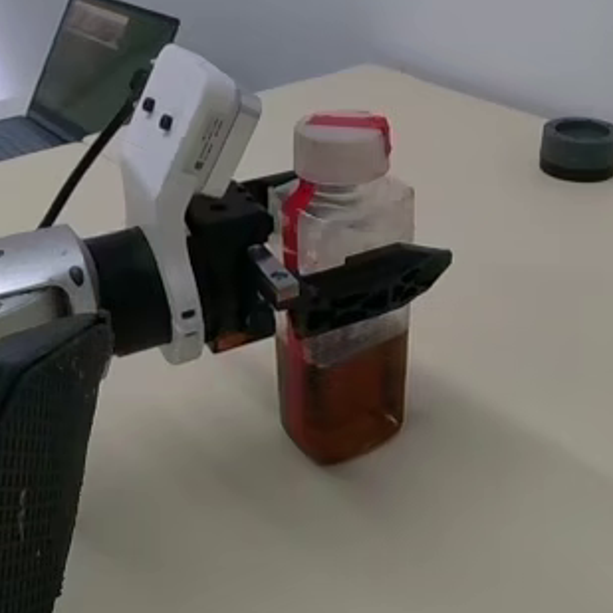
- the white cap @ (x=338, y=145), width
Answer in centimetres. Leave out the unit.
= 3.5
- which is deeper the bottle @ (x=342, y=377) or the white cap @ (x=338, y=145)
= bottle
